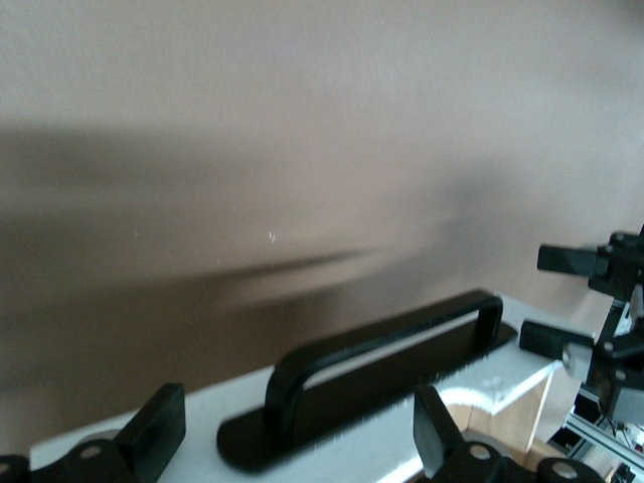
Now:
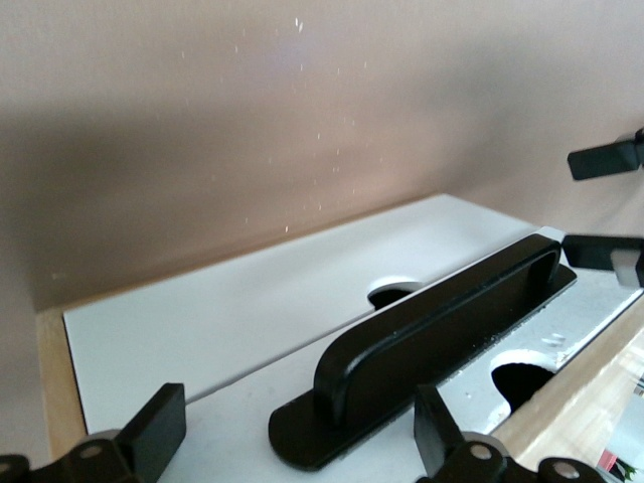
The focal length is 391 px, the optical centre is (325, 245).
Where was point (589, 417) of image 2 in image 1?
out of view
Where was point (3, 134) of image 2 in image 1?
[22, 353]
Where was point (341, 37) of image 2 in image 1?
[306, 244]
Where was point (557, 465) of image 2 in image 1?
on the gripper
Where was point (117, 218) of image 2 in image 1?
[101, 402]
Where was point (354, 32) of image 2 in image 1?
[317, 238]
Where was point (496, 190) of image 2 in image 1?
hidden
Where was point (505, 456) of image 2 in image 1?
on the gripper
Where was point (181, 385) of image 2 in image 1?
on the gripper
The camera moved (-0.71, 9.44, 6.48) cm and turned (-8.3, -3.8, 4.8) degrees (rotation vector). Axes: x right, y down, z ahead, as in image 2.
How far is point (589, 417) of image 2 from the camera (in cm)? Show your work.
Match in image 1: out of view, so can't triangulate
Depth by eye ≈ 21.3 cm
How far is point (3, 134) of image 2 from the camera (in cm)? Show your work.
Match in image 1: (22, 353)
Lens distortion: small
With the camera's turn undone = (22, 353) rotated by (8.3, 3.8, -4.8) degrees = (77, 312)
Shift in y = 312 − 134 = 178 px
Pixels from centre = 312 − 245 = 67 px
Depth = (focal length × move down − pixels from centre × move ahead) / shift = (391 × 9.44 − 67 × 6.48) / 178 = (3691.04 − 434.16) / 178 = 3256.88 / 178 = 18.3 cm
